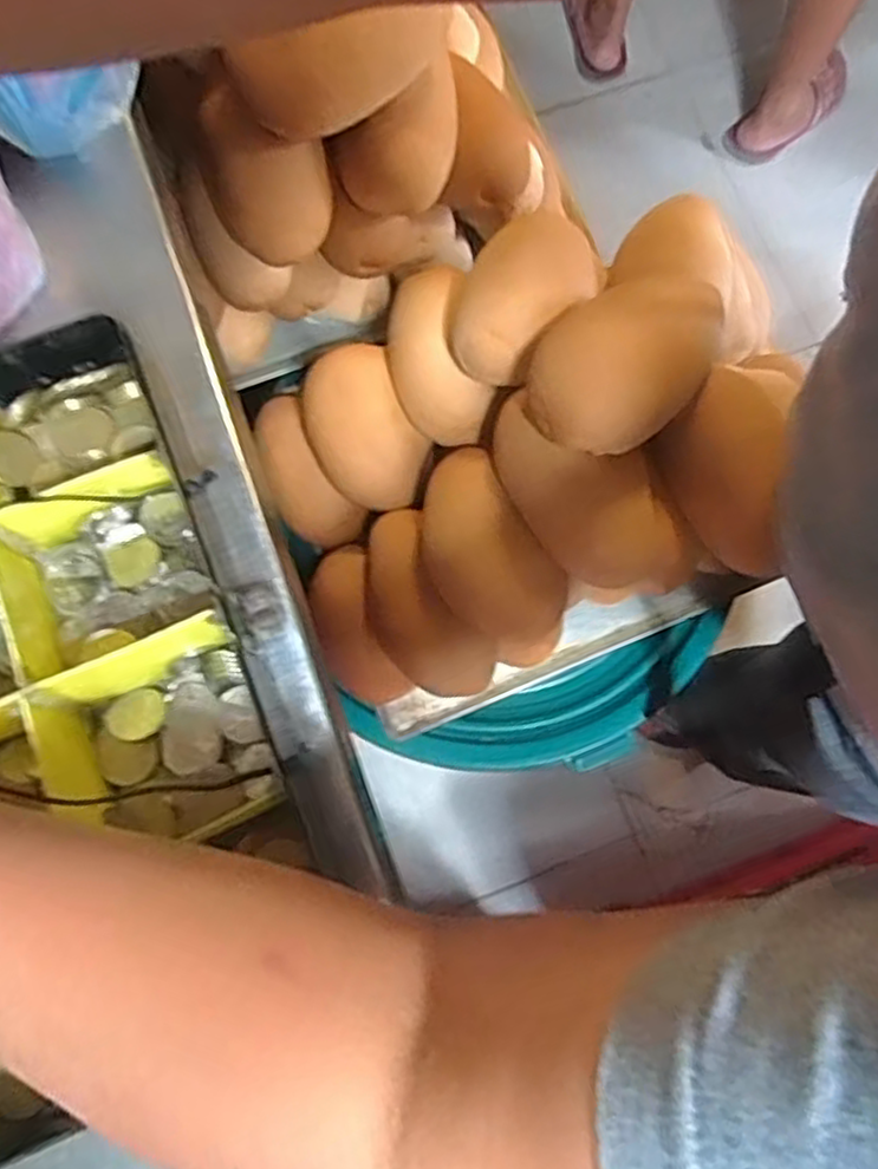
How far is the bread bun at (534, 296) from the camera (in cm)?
53.0
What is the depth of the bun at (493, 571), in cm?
54.2
